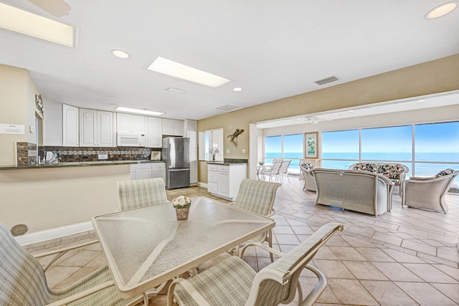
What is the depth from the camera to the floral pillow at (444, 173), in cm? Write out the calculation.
Edges: (435, 175), (454, 170)
True size across the view ≈ 37.6 cm
Apparent size = √((454 - 435)² + (175 - 170)²) = 20 px
Focal length ≈ 180 px
Distance from the camera = focal length · true size / apparent size = 180 · 37.6 / 20 = 338.4 cm
